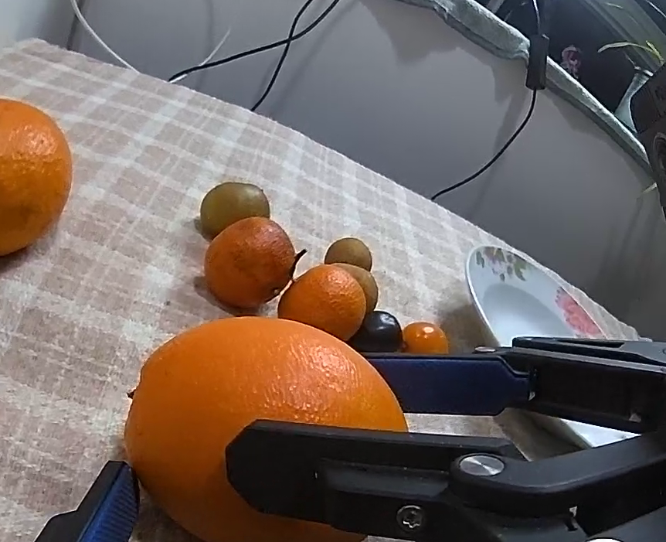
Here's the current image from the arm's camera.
what depth is pixel (x=131, y=520) at
In metres, please. Reply in plain English. It's roughly 0.097 meters from the lens.
From the camera, how far is pixel (x=309, y=431) (metres)? Reply in plain English. It's roughly 0.082 meters from the lens.
how far away is pixel (x=40, y=328) from the camera in this shot
In metres, please. Reply in plain English. About 0.140 meters.
What depth does the camera see pixel (x=392, y=427) at (metres)? Reply in plain English. 0.109 meters, roughly.
I need to know which is nearer the camera, pixel (x=157, y=48) or pixel (x=178, y=323). Reply in plain English. I'd say pixel (x=178, y=323).
